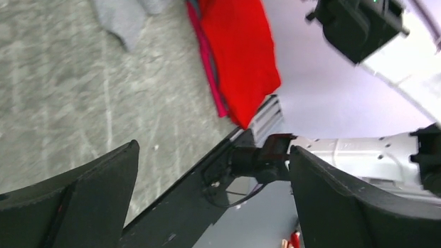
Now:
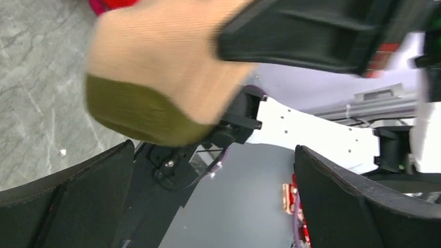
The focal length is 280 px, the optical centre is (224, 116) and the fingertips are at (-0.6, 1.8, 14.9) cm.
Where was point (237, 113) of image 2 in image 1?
[278, 152]
